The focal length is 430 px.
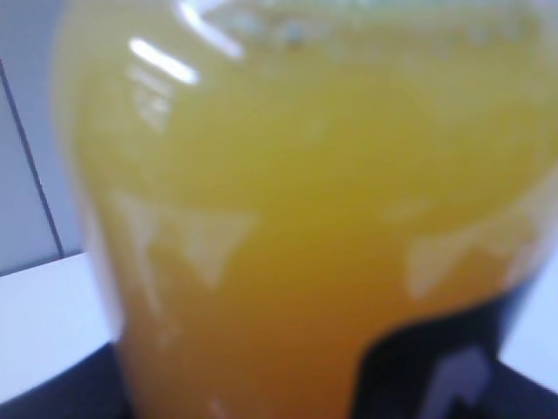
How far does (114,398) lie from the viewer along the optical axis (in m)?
0.066

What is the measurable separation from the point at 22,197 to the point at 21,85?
0.252 feet

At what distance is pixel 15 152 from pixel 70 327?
0.119 metres

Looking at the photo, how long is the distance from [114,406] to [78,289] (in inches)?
10.23

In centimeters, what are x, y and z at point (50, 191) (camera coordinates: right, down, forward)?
(-16.2, -0.4, 30.2)

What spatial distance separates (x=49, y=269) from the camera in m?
0.317

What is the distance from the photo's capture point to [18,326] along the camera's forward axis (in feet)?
0.885

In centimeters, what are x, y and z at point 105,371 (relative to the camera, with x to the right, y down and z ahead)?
(-3.0, 3.0, 7.4)

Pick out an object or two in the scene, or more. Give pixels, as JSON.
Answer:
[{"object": "NFC orange juice", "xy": [296, 227]}]

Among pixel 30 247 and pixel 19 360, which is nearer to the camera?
pixel 19 360

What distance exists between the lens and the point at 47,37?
0.858 feet

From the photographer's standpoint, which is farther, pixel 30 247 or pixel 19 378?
pixel 30 247

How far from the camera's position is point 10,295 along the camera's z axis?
295 millimetres

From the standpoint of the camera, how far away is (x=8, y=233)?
303 mm

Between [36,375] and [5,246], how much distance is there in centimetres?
11.3

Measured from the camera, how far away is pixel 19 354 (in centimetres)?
25.1

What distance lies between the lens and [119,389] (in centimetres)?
6.9
